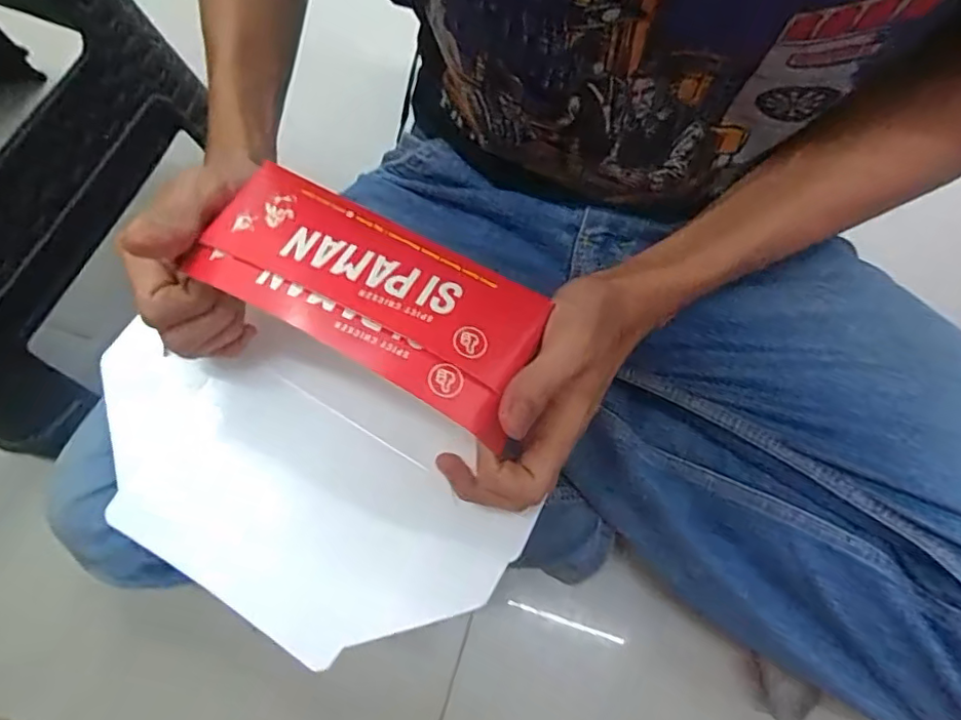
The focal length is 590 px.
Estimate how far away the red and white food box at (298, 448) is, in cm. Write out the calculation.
Endpoints: (121, 331), (489, 599)
True size ≈ 24.5 cm
Apparent size = √((489 - 121)² + (599 - 331)²) = 455 px
Depth = focal length × true size / apparent size = 590 × 24.5 / 455 = 31.8 cm
